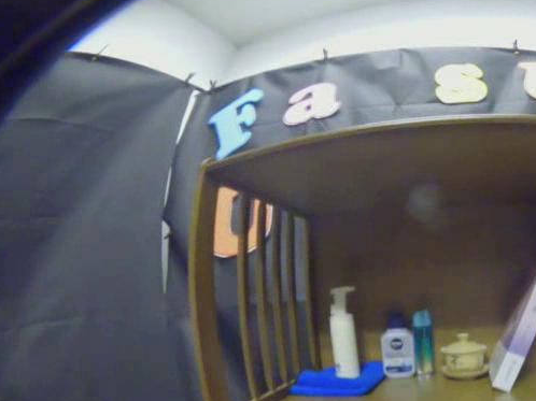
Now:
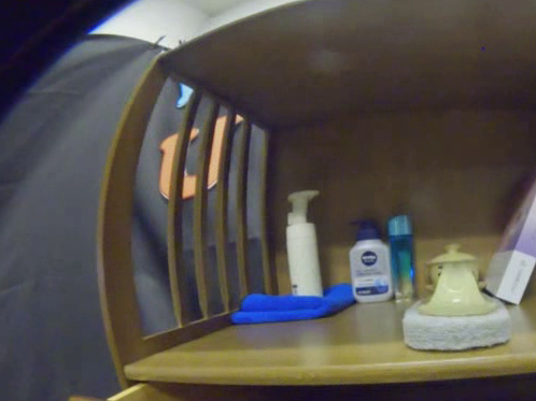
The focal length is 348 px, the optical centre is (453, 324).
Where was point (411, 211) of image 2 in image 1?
[431, 301]
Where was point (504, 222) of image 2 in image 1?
[505, 315]
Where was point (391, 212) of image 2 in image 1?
[414, 304]
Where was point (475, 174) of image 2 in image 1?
[484, 269]
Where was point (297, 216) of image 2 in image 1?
[338, 308]
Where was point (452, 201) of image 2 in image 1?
[465, 293]
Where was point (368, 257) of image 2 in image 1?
[396, 343]
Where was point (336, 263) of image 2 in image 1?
[370, 346]
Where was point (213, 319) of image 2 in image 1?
[277, 392]
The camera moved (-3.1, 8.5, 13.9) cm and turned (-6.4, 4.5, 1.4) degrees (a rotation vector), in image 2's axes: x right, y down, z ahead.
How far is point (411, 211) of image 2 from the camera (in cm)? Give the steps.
Match in image 1: (431, 301)
Lens distortion: too large to triangulate
Depth ≈ 53.5 cm
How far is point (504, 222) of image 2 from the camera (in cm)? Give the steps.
Match in image 1: (505, 315)
Lens distortion: too large to triangulate
Depth ≈ 54.4 cm
